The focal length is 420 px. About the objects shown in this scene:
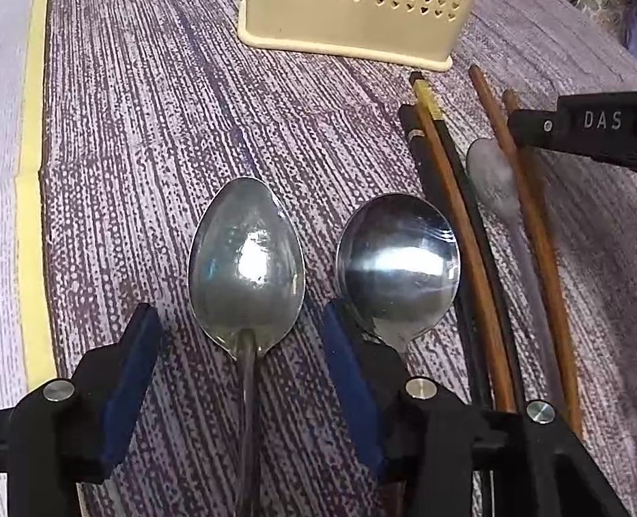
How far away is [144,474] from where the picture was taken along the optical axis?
0.101 meters

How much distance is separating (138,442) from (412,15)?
0.231 metres

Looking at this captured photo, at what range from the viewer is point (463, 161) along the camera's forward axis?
0.191 metres

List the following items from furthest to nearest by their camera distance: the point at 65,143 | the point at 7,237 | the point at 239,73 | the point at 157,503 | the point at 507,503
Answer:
the point at 239,73 > the point at 65,143 > the point at 7,237 > the point at 157,503 > the point at 507,503

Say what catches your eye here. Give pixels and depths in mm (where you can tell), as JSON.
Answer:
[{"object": "pale yellow band", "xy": [31, 181]}, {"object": "desk", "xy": [116, 127], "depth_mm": 159}, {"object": "spoon", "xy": [246, 264], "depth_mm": 115}]

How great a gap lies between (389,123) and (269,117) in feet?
0.193

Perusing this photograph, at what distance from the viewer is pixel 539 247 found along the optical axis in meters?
0.171

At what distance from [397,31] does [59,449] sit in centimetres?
23.6

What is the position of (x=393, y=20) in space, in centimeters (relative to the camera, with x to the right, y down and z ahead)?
(4.6, -12.7, 20.0)

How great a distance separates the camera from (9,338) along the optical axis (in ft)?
0.351

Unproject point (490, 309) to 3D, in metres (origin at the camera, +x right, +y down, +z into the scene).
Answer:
(0.065, 0.020, 0.147)

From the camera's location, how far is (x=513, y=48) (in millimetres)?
277

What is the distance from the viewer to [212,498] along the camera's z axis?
0.102 m

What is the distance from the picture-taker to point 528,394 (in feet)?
0.451

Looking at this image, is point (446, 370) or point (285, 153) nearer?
point (446, 370)

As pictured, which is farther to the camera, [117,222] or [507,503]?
[117,222]

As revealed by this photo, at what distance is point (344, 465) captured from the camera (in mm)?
115

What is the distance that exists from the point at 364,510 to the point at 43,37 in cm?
27.8
